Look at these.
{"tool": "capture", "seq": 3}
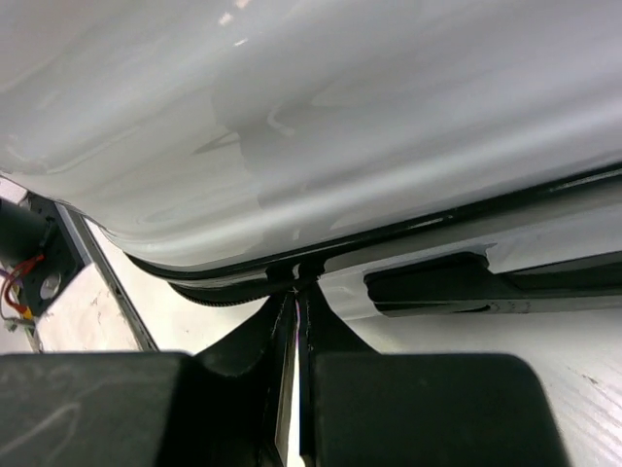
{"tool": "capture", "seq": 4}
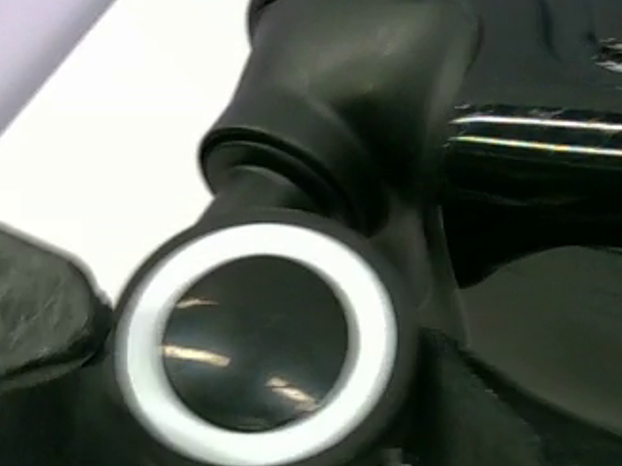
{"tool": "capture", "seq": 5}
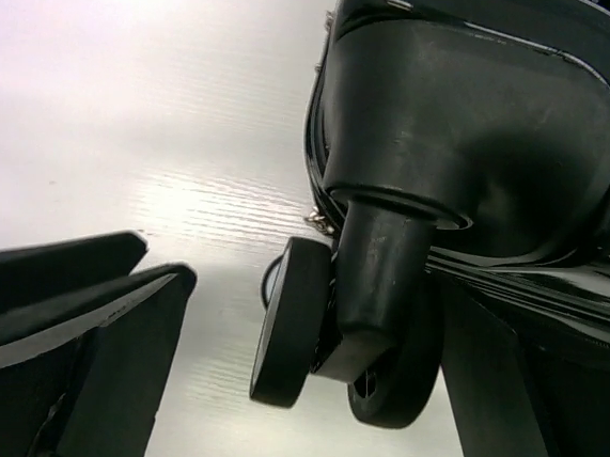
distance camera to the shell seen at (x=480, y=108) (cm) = 10.5
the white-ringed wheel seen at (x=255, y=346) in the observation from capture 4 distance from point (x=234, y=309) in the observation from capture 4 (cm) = 0.8
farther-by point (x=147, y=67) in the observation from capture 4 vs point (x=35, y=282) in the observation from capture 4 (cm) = 59.0
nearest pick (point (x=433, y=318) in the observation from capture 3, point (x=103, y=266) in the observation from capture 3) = point (x=433, y=318) in the observation from capture 3
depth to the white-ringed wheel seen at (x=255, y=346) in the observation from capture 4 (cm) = 11.9
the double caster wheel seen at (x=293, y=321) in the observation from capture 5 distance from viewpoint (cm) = 12.1
